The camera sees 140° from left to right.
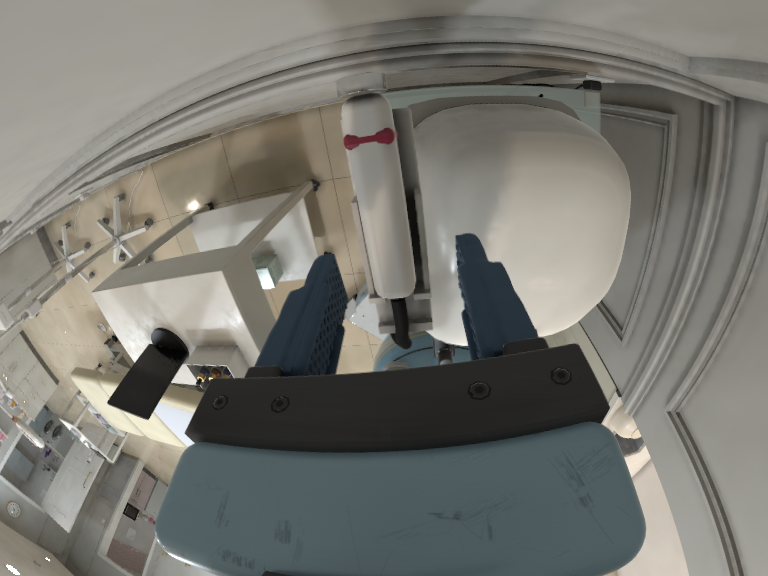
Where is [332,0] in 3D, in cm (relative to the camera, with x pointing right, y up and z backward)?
(-2.9, 16.3, -12.4)

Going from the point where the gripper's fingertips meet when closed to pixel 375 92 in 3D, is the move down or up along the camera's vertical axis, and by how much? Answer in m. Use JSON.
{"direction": "up", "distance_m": 0.116}

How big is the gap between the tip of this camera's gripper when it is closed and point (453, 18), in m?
0.205

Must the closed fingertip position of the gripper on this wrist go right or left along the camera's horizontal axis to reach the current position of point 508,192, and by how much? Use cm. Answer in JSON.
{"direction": "right", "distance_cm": 10.5}

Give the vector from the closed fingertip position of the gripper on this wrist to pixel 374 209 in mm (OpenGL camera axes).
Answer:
(-13, 42, -47)

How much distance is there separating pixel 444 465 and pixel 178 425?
2138 mm

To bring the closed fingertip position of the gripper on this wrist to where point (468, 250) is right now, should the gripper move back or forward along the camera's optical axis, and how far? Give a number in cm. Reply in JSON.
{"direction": "back", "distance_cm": 2.7}

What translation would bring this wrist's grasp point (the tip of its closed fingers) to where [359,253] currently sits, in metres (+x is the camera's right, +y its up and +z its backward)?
(-0.128, 0.161, -1.389)

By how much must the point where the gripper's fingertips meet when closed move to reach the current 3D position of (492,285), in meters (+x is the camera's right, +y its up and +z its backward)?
(0.030, -0.009, 0.051)

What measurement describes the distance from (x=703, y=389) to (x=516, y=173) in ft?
2.077

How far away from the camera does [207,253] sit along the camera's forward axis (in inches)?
29.16

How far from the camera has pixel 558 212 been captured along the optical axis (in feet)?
0.849

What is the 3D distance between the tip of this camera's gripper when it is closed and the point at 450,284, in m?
0.189

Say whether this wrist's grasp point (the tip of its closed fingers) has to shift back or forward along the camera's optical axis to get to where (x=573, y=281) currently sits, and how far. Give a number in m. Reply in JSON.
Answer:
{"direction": "forward", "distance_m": 0.149}

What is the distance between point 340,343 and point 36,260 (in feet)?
10.343

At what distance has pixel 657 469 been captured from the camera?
482mm

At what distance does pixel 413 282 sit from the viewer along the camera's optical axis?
233mm

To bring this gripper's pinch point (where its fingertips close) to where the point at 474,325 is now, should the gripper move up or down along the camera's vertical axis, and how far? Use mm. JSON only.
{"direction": "down", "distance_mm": 21}

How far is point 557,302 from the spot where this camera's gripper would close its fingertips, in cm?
26.1

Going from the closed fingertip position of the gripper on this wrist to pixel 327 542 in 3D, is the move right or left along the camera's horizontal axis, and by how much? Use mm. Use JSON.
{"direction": "left", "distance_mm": 16}
